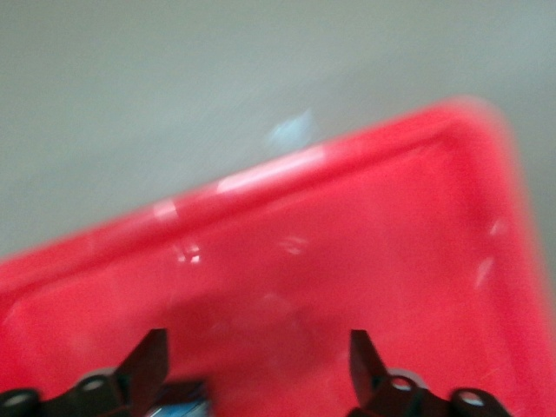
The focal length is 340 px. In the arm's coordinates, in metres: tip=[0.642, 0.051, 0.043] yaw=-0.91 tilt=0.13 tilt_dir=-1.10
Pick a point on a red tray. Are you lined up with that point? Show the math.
Red tray: at (388, 229)
Going straight down, the gripper lands at: (254, 303)
Offset right in the image ≈ 0.089 m
Offset up in the image ≈ 0.043 m
Image right, in the arm's axes = (cos(yaw), sin(yaw)) = (cos(-0.91), sin(-0.91)) = (0.614, -0.790)
Image up, in the arm's axes = (-sin(yaw), cos(yaw)) = (0.790, 0.614)
Move = offset right × image right + offset up × image up = 0.089 × (0.614, -0.790) + 0.043 × (0.790, 0.614) = (0.089, -0.044) m
Goal = tip + move = (0.642, 0.051) + (0.089, -0.044) = (0.731, 0.007) m
Distance to move = √(0.089² + (-0.044)²) = 0.099 m
Lined up (within 0.02 m)? 0.099 ≥ 0.02, so no
